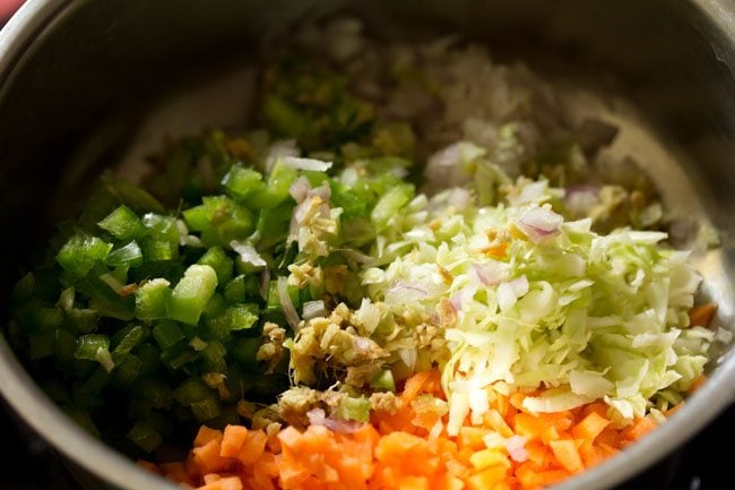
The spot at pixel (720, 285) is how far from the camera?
0.313 metres

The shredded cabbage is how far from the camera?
0.281 metres

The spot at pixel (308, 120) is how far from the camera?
0.346 metres

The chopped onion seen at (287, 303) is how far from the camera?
0.292 metres

